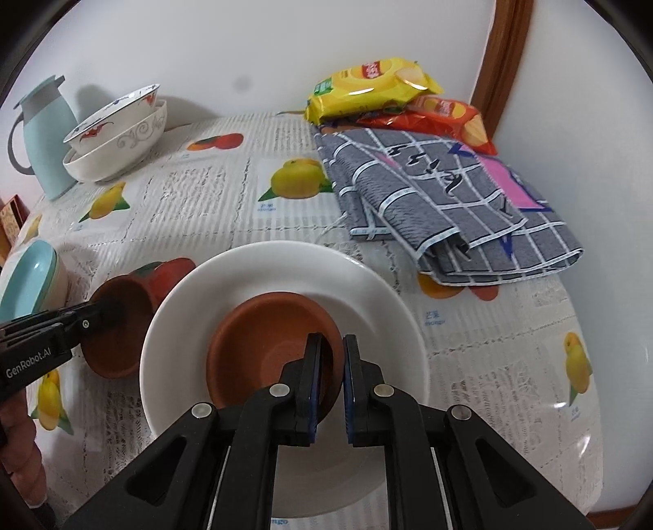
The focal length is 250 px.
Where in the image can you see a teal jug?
[45, 135]

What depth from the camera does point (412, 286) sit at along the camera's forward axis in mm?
180

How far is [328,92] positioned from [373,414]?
349 millimetres

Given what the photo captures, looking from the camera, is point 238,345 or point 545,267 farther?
point 545,267

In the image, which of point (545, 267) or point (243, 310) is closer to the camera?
point (243, 310)

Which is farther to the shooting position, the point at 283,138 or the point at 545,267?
the point at 283,138

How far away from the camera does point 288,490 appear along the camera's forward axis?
0.263 ft

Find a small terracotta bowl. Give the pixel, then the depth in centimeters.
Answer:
[272,351], 12.4 centimeters

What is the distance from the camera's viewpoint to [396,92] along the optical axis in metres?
0.24

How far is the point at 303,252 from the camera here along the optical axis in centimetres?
12.2

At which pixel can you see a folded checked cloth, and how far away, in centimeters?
(453,204), 19.7 centimeters

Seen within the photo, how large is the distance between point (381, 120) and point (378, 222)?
0.696 feet

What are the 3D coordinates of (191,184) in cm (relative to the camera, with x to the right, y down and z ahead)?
(-15.4, -10.3, 23.1)

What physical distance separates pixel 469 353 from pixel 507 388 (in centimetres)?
4.3

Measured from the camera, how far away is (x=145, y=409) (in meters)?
0.07

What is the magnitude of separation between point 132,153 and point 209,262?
286 millimetres

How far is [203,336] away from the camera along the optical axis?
0.366 feet

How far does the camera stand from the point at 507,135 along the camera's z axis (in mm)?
356

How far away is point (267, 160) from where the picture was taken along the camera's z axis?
261 millimetres

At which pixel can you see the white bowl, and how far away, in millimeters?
(380, 294), 114 millimeters

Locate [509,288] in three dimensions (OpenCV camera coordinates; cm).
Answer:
(16.2, 0.9, 18.8)
